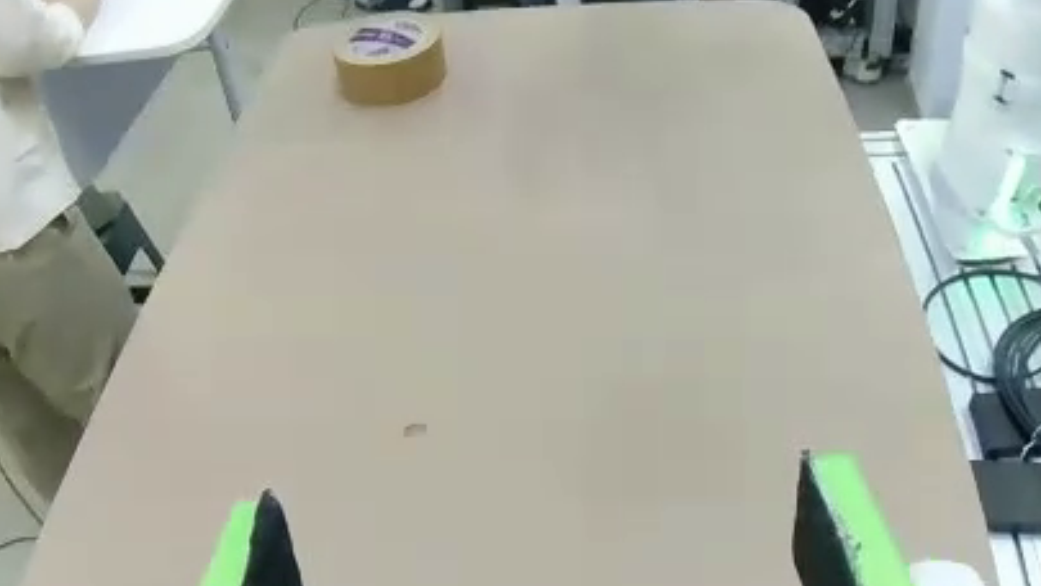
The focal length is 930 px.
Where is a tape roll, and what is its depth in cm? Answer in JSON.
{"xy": [391, 60], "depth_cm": 88.8}
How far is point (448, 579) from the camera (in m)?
0.507
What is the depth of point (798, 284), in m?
0.649
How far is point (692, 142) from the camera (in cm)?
79.9
